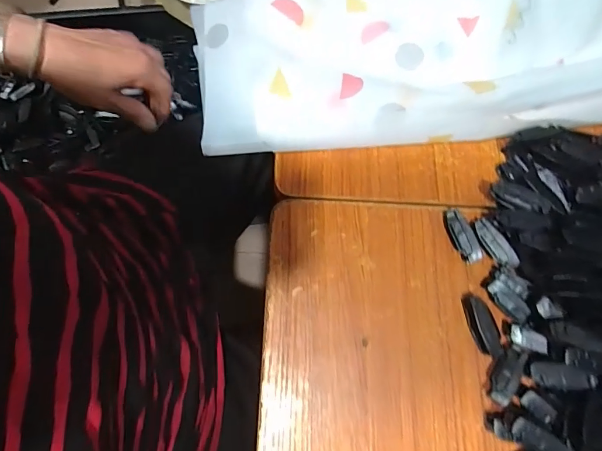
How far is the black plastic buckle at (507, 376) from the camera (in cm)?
31.4
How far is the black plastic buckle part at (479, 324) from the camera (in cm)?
32.7
